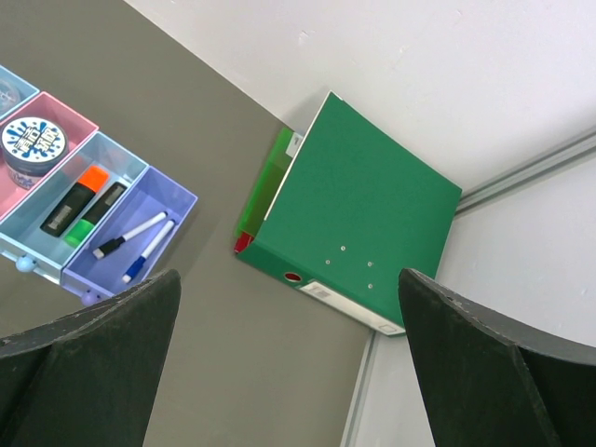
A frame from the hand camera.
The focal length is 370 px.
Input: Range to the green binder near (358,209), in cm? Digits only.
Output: 58.3
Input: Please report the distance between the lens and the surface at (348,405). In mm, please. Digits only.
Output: 571
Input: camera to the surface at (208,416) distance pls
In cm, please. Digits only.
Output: 46.4
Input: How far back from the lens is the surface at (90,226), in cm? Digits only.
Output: 45.4
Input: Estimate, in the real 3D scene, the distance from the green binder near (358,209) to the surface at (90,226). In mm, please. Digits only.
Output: 381
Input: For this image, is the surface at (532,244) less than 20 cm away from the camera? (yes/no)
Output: no
